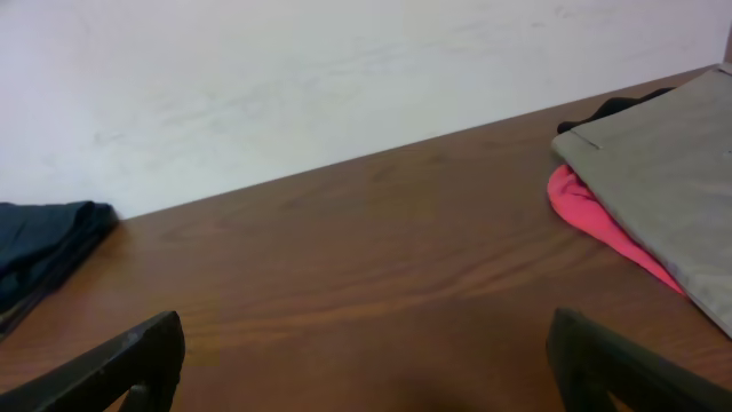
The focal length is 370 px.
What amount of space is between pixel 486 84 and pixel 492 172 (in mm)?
172

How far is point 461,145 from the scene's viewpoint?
555 mm

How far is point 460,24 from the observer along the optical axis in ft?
1.696

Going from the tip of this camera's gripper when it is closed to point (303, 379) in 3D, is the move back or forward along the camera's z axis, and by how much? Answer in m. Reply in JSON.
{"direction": "forward", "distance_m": 0.190}

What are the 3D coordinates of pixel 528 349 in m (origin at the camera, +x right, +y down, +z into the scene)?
(0.116, 0.101, 0.257)

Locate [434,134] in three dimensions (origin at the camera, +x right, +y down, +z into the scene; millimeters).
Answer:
(115, -113, 597)

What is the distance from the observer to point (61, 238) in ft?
1.758

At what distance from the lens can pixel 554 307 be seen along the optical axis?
28.0 cm

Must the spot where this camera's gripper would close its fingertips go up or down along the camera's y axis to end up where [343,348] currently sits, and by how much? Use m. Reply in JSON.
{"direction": "down", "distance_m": 0.082}

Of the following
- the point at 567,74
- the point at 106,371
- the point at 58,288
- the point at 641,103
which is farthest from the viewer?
the point at 567,74

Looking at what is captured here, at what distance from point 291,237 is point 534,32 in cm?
44.7

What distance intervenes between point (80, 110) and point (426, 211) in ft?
1.752

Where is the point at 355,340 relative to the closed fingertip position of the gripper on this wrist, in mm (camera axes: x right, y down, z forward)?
(-6, 77, 209)

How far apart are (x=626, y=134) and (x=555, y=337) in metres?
0.401

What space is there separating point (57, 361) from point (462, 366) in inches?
15.98

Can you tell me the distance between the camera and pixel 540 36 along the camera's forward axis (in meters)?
0.532

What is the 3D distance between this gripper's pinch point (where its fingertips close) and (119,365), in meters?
0.053

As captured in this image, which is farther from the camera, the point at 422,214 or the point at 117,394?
the point at 422,214

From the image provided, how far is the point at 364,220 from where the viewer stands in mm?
453

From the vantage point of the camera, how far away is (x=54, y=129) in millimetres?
568

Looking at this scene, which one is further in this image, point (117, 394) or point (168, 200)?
point (168, 200)

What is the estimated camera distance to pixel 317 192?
0.546 metres

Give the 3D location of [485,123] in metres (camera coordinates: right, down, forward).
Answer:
(0.197, -0.130, 0.593)

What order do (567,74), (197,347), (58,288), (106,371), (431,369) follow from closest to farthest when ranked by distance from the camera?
(106,371) → (431,369) → (197,347) → (58,288) → (567,74)

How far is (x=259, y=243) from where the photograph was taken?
471mm

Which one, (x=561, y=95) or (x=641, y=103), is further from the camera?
(x=561, y=95)

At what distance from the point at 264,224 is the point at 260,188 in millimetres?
127
